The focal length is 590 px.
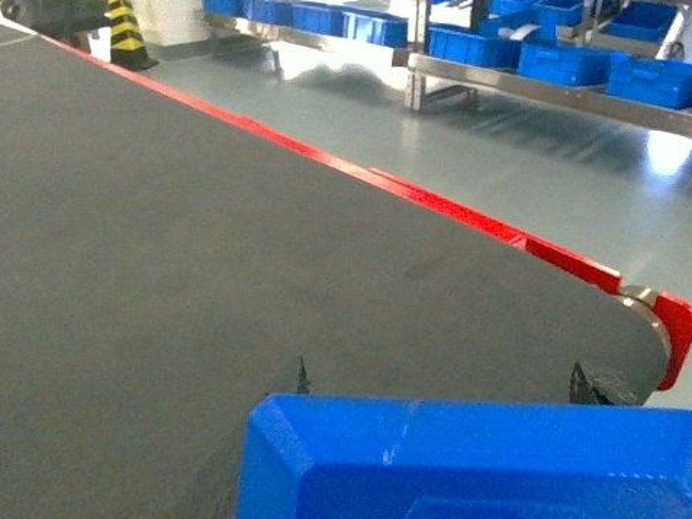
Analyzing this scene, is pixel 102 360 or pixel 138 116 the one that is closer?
pixel 102 360

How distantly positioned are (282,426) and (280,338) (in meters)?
0.38

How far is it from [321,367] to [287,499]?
0.35 metres

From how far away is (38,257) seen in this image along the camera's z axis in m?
0.55

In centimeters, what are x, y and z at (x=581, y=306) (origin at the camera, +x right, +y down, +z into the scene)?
(19.6, 4.0, 47.7)

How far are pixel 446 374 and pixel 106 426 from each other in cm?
22.0

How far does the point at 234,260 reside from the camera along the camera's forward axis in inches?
21.34

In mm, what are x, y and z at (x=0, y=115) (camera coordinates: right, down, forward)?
(-509, -215, 901)

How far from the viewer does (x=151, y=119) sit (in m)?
0.89

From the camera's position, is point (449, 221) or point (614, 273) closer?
point (614, 273)

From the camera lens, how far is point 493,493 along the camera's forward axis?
63 mm

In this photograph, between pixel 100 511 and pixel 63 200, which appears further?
pixel 63 200

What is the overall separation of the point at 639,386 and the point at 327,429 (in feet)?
1.39

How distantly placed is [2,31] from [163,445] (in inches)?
54.12

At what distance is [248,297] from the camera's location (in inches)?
19.26

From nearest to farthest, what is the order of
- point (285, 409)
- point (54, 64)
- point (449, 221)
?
1. point (285, 409)
2. point (449, 221)
3. point (54, 64)

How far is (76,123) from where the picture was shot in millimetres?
866

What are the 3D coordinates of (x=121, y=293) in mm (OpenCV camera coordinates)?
(-184, 28, 496)

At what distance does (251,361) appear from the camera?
1.383 feet

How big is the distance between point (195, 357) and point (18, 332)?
5.40 inches

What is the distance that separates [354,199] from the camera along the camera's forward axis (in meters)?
0.65

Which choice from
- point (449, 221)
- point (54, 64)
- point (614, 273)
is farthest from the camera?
point (54, 64)

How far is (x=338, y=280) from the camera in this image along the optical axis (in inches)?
20.12
